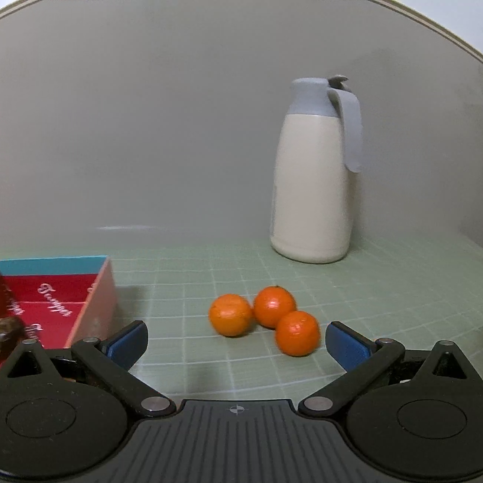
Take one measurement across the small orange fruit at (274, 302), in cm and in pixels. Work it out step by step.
Real size ≈ 3.9 cm
Edges: (256, 319), (288, 291)
Size in pixels = √((288 - 256)² + (319 - 291)²) = 43 px
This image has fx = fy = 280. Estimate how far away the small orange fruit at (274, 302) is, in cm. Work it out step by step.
Distance = focal length × real size / size in pixels = 280 × 3.9 / 43 = 25.4 cm
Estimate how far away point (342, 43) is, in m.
0.38
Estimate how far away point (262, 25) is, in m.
0.36
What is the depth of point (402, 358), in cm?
8.2
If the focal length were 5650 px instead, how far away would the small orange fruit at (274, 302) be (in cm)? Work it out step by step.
Distance = focal length × real size / size in pixels = 5650 × 3.9 / 43 = 512.4 cm
